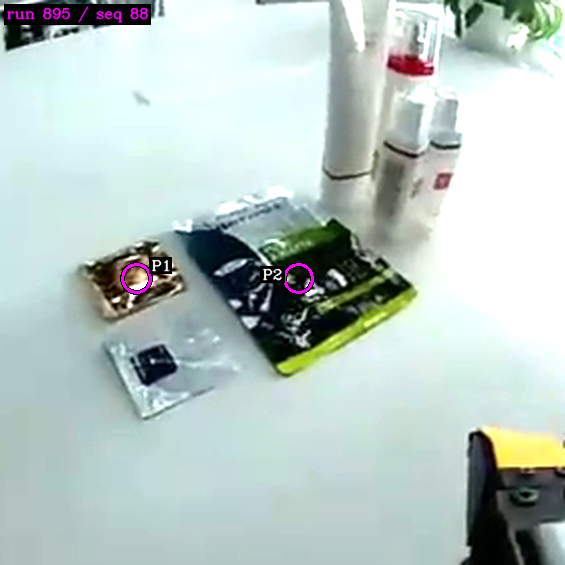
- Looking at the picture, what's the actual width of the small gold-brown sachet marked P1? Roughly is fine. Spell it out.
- Two inches.
